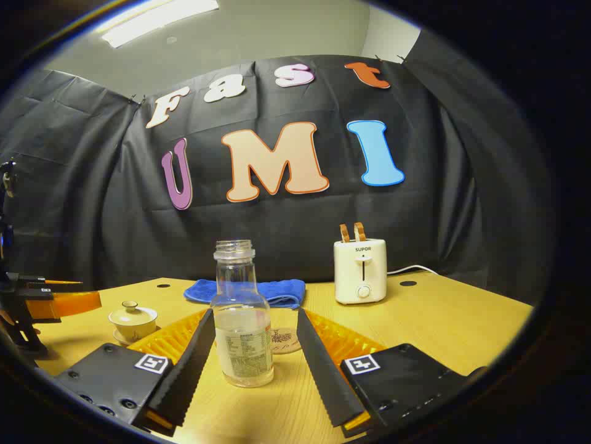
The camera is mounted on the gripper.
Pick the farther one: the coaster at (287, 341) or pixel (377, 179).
Pixel (377, 179) lies farther out.
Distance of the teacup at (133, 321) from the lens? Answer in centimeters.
19.5 centimeters, roughly.
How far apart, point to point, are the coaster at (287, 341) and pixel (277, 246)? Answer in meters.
Straight line: 0.440 meters.
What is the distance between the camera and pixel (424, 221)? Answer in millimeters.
It's 606 millimeters away.
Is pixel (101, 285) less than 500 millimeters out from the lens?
no
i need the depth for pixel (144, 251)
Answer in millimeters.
Approximately 760 millimeters.
